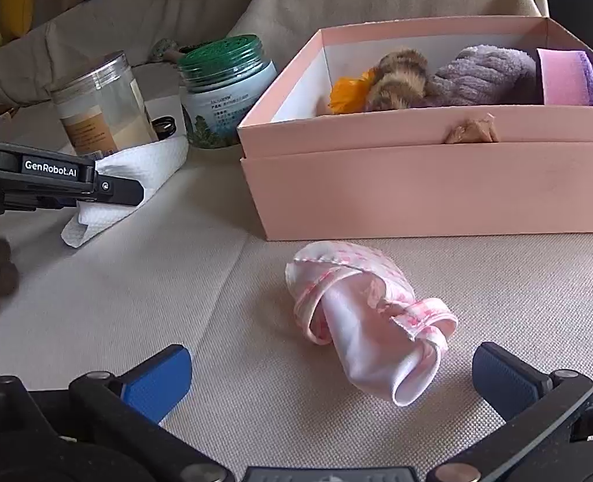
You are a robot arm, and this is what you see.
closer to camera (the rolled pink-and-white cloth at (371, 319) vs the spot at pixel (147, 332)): the rolled pink-and-white cloth at (371, 319)
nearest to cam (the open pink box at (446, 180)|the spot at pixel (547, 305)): the spot at pixel (547, 305)
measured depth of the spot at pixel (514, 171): 0.17 meters
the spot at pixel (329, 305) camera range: 0.15 meters
